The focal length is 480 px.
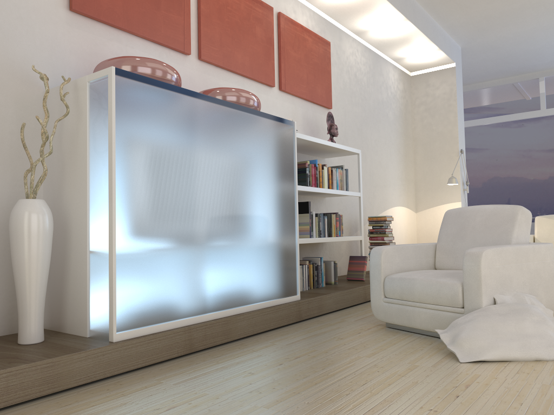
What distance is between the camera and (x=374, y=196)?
647cm

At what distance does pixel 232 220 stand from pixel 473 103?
30.7ft

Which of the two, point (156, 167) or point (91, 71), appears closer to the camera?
point (156, 167)

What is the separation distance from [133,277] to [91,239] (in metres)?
0.30

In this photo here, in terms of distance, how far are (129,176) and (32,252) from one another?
0.59 metres

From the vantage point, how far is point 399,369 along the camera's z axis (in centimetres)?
238

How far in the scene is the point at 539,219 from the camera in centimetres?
674

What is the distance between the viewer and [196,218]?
2869mm

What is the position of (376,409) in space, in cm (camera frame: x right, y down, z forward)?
(38, 78, 186)

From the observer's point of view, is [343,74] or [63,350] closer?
[63,350]

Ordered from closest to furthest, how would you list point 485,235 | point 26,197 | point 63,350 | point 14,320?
1. point 63,350
2. point 26,197
3. point 14,320
4. point 485,235

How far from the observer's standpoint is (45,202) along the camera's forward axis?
246 centimetres

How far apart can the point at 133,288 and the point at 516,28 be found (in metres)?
6.90

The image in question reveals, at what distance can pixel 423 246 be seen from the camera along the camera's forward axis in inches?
144

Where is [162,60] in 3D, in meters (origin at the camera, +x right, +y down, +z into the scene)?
(-0.86, -1.11, 3.60)

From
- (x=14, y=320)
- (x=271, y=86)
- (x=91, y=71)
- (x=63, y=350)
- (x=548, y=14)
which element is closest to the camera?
(x=63, y=350)

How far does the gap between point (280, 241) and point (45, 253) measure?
1641mm

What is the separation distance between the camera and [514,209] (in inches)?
130

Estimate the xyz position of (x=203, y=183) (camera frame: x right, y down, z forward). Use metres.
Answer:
(-0.45, -0.14, 2.93)

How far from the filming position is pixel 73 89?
266cm

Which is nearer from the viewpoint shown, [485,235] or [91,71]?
[91,71]

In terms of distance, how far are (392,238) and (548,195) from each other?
34.5 ft

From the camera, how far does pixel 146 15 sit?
136 inches
